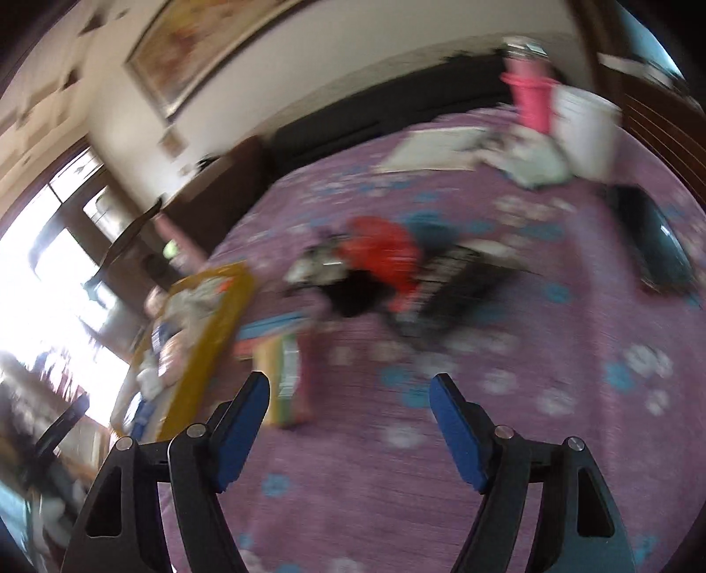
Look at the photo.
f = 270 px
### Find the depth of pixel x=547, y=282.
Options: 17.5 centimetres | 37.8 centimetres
17.5 centimetres

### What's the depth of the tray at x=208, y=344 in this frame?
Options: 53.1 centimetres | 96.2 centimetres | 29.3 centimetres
29.3 centimetres

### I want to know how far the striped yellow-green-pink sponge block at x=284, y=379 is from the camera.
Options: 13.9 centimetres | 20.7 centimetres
20.7 centimetres

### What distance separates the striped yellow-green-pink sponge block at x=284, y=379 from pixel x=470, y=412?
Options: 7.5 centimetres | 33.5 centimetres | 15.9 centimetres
15.9 centimetres

